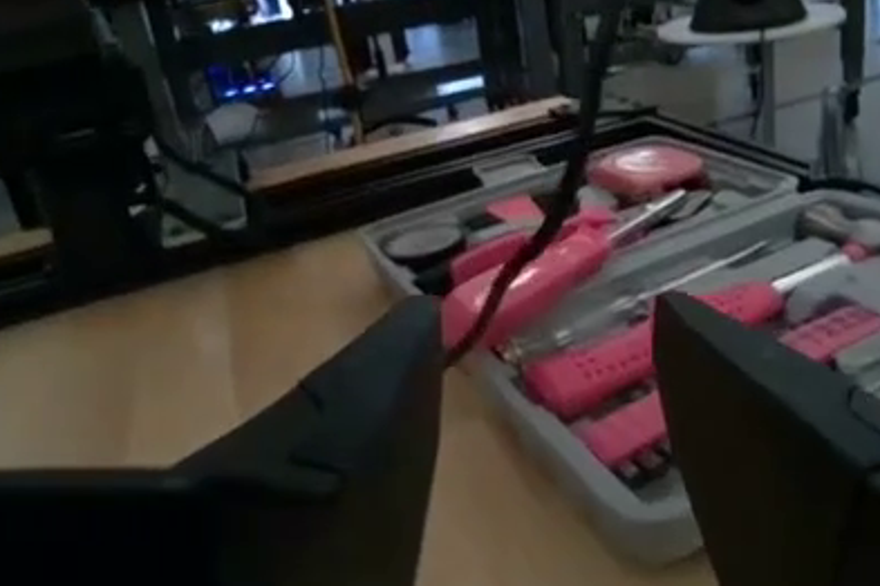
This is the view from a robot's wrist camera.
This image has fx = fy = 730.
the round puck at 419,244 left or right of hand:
left
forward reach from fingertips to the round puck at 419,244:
24.3 cm
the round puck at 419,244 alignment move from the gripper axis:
left: 4.1 cm, down: 9.6 cm
